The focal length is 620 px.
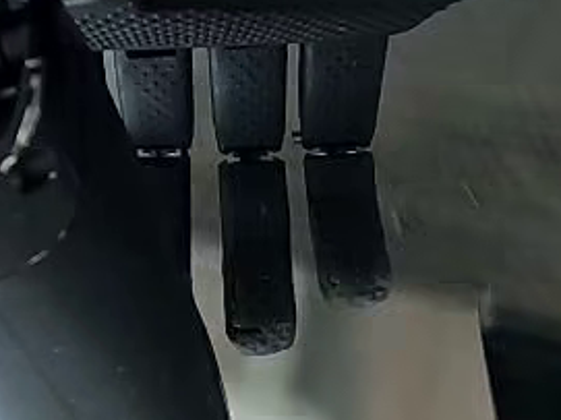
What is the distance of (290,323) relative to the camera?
0.14 m

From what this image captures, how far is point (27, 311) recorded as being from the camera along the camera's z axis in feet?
0.20

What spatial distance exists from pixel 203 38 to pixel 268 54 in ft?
0.17

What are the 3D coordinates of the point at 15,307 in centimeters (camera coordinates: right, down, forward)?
(-2.7, 1.0, 6.0)

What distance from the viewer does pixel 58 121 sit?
58 mm

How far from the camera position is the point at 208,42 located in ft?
0.26

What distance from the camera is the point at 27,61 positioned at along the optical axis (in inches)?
2.25

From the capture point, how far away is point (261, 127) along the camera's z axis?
140 millimetres

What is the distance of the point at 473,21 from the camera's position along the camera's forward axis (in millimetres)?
623

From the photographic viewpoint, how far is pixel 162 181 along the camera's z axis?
13.6cm

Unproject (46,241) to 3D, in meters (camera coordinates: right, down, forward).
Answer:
(-0.023, 0.003, 0.058)

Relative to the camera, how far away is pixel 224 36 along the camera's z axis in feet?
0.25

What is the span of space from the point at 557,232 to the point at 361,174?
0.64m

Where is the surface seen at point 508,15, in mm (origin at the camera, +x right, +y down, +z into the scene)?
(202, -177, 617)

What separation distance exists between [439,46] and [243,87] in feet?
1.79
